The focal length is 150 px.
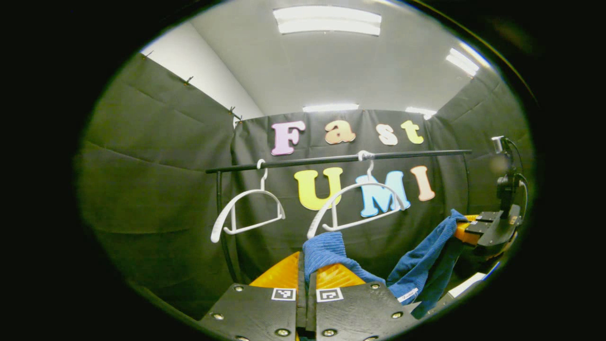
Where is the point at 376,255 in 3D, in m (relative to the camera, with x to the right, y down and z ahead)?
(0.459, 0.594, 0.732)

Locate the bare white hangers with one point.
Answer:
[355, 208]

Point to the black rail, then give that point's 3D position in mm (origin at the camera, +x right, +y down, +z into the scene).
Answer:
(331,158), at (74, -41, 393)

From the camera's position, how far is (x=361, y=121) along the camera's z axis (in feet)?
3.771

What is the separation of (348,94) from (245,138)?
7.009 feet

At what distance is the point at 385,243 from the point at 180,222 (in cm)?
123.2

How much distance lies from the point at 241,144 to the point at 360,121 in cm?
103.1

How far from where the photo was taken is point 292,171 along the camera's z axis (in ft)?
3.366

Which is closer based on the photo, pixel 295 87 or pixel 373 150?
pixel 373 150

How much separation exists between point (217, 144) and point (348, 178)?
39.75 inches

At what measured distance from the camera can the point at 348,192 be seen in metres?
0.934

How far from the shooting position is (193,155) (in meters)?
0.785

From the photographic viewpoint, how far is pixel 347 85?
2092 millimetres

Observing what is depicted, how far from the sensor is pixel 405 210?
2.641 ft

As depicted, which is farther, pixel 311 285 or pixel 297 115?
pixel 297 115

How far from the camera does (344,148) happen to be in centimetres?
108.5

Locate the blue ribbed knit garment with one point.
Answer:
[416,270]

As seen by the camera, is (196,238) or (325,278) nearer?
(325,278)

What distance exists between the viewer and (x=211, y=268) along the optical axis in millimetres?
661

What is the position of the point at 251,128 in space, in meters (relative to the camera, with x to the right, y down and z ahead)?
(-0.462, -0.445, 1.245)
